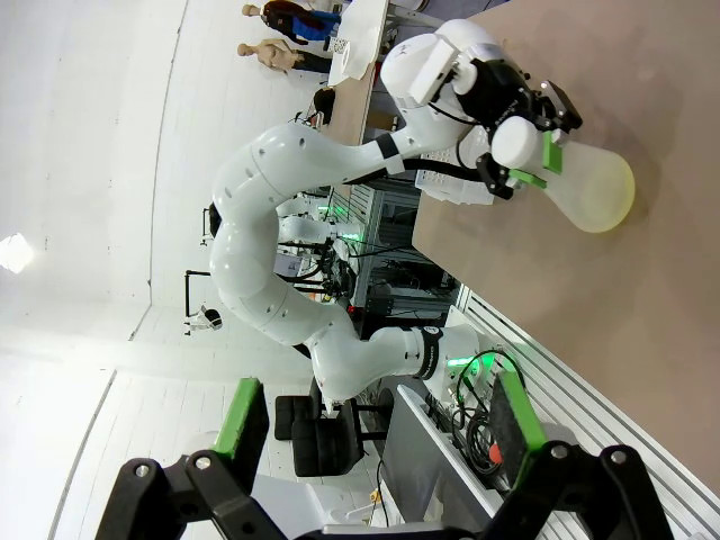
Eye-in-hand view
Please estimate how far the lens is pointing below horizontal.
Around 17 deg.
